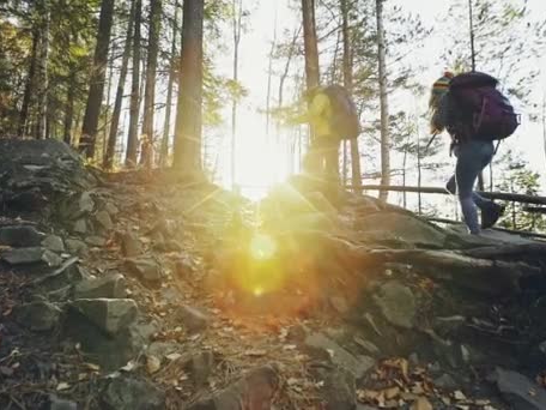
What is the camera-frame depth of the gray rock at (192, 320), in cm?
376.5
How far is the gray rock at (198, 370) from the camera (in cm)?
305.5
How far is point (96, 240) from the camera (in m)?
5.010
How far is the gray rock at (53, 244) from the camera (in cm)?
444.1
